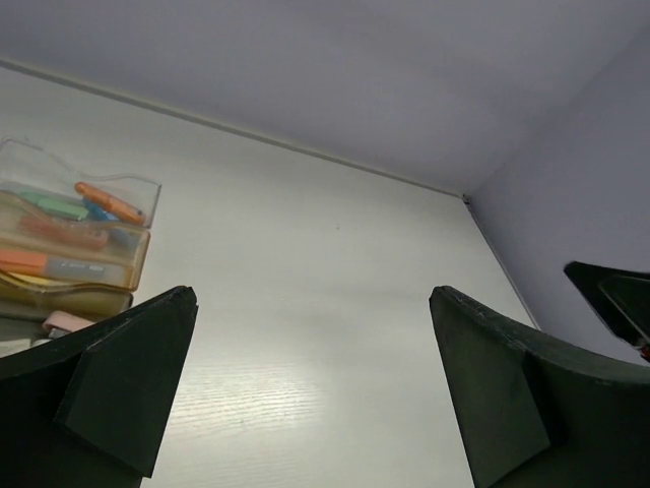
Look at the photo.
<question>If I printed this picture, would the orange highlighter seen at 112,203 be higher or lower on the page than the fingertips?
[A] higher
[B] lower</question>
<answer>A</answer>
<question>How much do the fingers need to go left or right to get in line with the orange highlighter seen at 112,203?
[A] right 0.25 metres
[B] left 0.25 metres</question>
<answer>B</answer>
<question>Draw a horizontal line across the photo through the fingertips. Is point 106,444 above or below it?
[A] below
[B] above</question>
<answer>A</answer>
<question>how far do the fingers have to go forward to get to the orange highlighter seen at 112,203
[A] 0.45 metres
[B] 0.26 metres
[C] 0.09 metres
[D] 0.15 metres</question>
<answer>B</answer>
